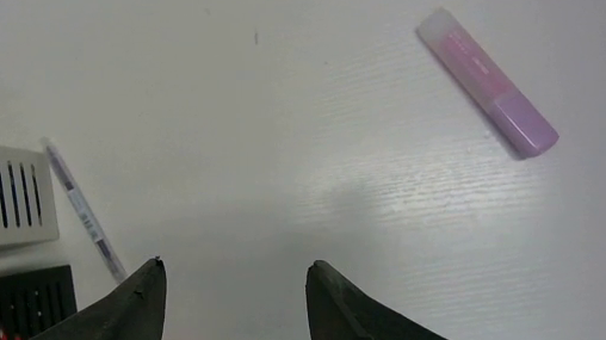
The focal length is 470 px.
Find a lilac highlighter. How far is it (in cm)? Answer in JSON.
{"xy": [507, 107], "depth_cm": 30.2}
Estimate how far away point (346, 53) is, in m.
0.342
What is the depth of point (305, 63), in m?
0.348
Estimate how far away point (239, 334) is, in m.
0.357
